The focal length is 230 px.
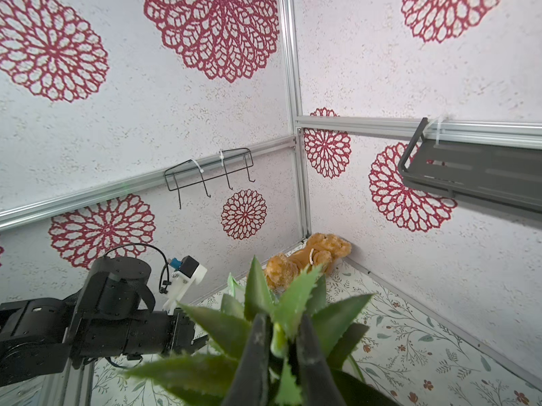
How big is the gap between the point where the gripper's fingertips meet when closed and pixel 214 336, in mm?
30

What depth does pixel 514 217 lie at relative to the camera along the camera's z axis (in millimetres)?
381

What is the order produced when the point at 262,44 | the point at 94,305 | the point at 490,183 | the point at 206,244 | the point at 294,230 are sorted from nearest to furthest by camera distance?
the point at 94,305 → the point at 490,183 → the point at 262,44 → the point at 206,244 → the point at 294,230

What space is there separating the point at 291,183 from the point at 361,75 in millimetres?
421

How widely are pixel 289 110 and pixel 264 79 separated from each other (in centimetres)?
12.9

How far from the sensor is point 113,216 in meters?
0.595

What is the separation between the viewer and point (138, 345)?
0.322m

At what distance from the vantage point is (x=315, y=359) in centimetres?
6.9

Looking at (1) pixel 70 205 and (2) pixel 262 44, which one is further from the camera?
(2) pixel 262 44

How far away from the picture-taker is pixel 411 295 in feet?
2.023

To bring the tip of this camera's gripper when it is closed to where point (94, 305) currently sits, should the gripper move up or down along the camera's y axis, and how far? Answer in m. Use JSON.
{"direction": "down", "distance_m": 0.068}

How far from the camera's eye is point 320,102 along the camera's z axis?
0.674 meters

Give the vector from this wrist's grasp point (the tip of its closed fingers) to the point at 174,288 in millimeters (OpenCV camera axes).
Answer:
(-170, 87, 307)

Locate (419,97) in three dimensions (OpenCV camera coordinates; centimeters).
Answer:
(30.3, -20.1, 44.2)

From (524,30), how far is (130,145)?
2.484ft

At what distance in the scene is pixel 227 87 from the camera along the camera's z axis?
0.643 m

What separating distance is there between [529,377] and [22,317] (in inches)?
32.54

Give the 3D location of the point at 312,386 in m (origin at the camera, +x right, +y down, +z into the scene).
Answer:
(0.011, 0.046, 0.061)

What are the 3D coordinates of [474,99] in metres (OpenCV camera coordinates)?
(0.353, -0.167, 0.370)

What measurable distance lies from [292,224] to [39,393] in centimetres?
78.5

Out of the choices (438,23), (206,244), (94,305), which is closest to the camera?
(94,305)

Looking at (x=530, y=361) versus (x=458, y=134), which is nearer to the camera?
(x=458, y=134)

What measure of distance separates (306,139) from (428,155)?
1.408 feet

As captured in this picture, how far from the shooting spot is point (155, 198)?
2.071 ft

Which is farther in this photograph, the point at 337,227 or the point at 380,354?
the point at 337,227

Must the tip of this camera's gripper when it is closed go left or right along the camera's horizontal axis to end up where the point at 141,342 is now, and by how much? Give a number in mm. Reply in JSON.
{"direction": "left", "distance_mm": 182}

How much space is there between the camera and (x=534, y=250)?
1.221 ft
